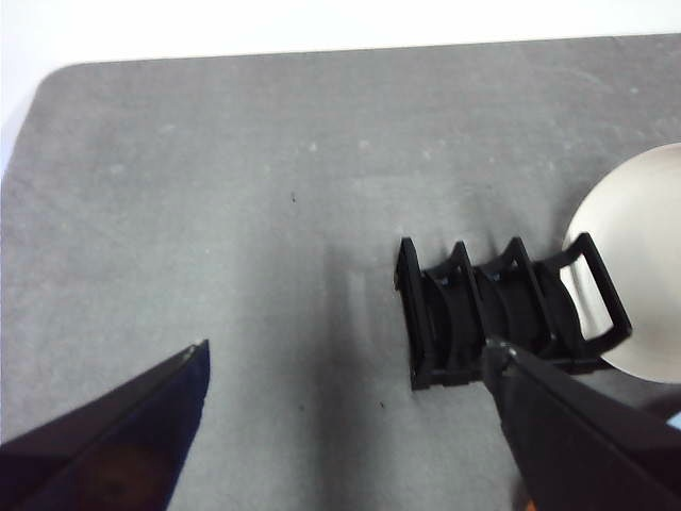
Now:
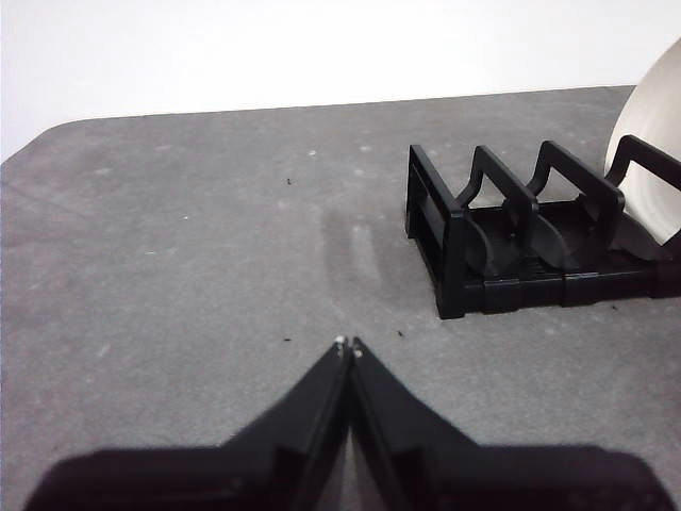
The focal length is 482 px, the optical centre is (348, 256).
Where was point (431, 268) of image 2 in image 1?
[410, 338]
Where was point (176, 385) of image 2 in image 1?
[228, 450]
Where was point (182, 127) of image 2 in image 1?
[180, 88]
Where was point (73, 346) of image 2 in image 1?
hidden
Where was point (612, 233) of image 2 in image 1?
[543, 350]
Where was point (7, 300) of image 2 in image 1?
[84, 355]
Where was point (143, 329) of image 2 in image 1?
hidden
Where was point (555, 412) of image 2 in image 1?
[476, 483]
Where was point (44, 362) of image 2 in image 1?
hidden
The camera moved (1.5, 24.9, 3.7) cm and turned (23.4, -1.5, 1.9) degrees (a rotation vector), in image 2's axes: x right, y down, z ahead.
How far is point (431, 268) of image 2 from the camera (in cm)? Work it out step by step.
Same point in image 1: (410, 338)
Lens distortion: small
Without the rotation = (410, 338) rotated by (-23.4, 1.5, -1.9) degrees = (442, 568)
Shift in y = 568 − 268 = 300 px
Pixels from centre = 568 − 256 = 312 px
Depth = (focal length × move down − pixels from centre × move ahead) / shift = (482 × 24.9 − 312 × 3.7) / 300 = (12001.8 − 1154.4) / 300 = 10847.4 / 300 = 36.2 cm
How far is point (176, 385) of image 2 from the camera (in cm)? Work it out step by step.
Same point in image 1: (228, 450)
Lens distortion: small
Without the rotation = (228, 450) rotated by (-23.4, 1.5, -1.9) degrees = (218, 746)
Shift in y = 746 − 385 = 361 px
Pixels from centre = 746 − 256 = 490 px
Depth = (focal length × move down − pixels from centre × move ahead) / shift = (482 × 24.9 − 490 × 3.7) / 361 = (12001.8 − 1813) / 361 = 10188.8 / 361 = 28.2 cm
